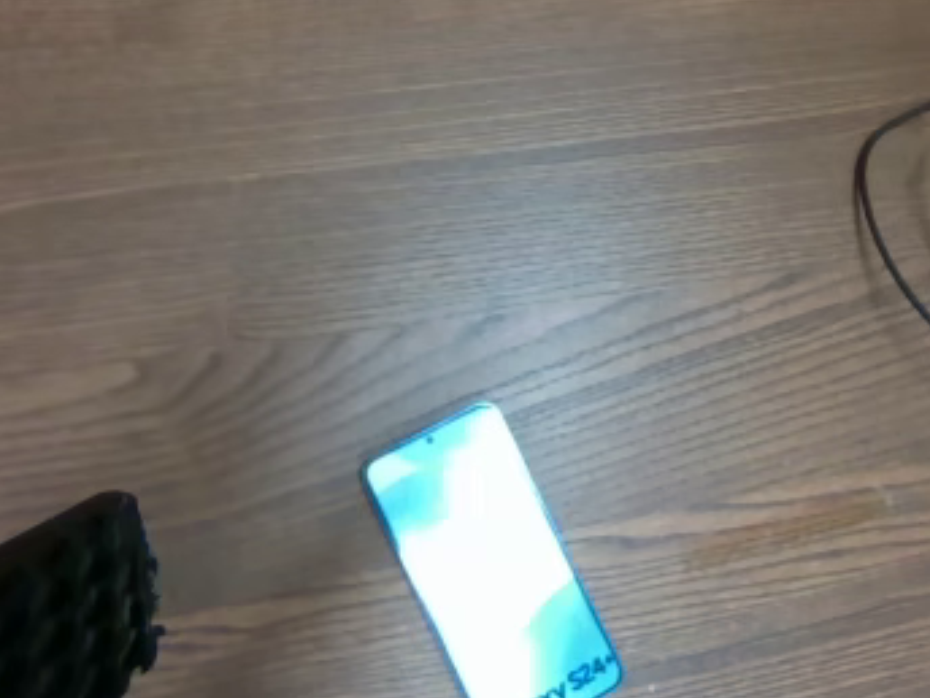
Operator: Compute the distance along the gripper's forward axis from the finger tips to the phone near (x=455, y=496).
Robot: 27.1 cm.
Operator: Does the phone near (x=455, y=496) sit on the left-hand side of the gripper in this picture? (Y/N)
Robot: Y.
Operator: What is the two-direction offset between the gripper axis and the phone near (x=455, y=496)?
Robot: Left 6.1 cm / down 24.7 cm.
